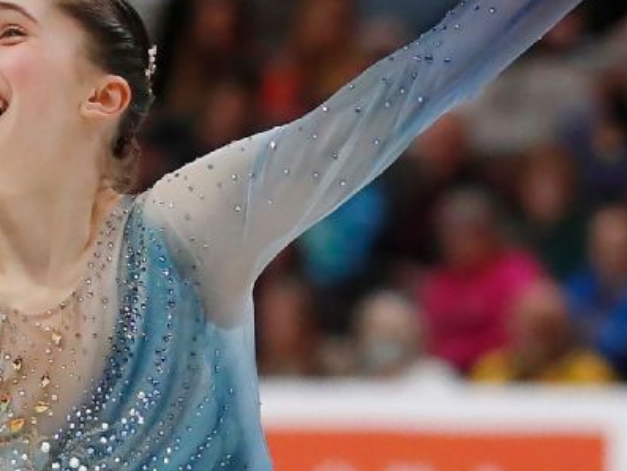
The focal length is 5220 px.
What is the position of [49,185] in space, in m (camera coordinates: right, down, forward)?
(-0.30, -0.06, 5.87)

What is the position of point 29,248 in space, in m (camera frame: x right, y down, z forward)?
(-0.32, 0.02, 5.94)

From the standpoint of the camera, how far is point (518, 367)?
1438cm

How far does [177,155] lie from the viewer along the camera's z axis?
55.1ft

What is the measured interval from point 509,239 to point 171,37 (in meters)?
2.31

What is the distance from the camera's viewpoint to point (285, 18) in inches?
734

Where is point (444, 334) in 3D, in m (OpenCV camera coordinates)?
(0.39, 0.29, 15.43)

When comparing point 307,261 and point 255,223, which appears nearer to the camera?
point 255,223

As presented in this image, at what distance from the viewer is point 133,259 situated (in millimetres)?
5835

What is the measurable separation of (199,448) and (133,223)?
29cm

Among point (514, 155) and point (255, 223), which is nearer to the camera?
point (255, 223)

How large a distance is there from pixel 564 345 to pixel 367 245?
7.31 feet

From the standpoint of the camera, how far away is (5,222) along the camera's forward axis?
19.5 ft

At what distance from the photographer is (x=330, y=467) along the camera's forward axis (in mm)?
13391

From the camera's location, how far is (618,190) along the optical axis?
53.3 ft

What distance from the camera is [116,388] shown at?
5.75 meters

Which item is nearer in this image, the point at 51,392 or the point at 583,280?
the point at 51,392

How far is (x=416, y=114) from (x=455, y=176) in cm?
1064

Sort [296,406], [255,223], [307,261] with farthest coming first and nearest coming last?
[307,261]
[296,406]
[255,223]

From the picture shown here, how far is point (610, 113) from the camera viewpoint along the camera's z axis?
16629 millimetres

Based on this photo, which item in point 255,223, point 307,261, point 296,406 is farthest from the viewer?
point 307,261

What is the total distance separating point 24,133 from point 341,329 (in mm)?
10401

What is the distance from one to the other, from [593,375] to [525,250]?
5.45ft
